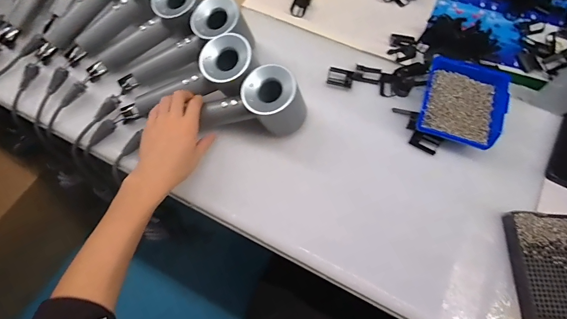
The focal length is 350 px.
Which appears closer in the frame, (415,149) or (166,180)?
(166,180)

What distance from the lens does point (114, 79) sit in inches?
24.45

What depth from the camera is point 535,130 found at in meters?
0.579

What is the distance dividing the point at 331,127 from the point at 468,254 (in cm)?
27.2

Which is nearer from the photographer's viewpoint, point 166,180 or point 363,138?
point 166,180

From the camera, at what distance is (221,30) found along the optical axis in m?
0.518

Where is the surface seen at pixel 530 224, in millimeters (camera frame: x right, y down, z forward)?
(340, 88, 490)

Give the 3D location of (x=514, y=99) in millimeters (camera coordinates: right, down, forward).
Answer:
(392, -102, 598)

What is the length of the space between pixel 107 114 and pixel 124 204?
8.79 inches

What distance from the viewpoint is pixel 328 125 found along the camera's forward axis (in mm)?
575

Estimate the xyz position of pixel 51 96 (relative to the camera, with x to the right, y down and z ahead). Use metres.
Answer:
(-0.400, -0.109, 0.582)

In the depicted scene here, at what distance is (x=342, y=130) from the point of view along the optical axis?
574 mm

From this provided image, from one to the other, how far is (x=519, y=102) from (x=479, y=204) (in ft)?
0.685

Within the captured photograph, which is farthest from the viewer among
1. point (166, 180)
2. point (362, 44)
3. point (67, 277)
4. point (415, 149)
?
point (362, 44)

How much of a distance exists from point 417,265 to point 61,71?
656mm

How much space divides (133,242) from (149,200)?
0.052 metres

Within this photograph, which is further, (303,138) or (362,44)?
(362,44)

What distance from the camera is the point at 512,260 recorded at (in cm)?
48.5

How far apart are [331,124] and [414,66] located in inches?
7.34

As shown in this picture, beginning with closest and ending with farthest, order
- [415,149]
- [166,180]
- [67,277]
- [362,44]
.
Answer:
[67,277] → [166,180] → [415,149] → [362,44]

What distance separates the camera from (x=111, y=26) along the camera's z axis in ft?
1.936

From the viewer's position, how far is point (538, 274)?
1.555ft

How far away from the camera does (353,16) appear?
66.8 centimetres
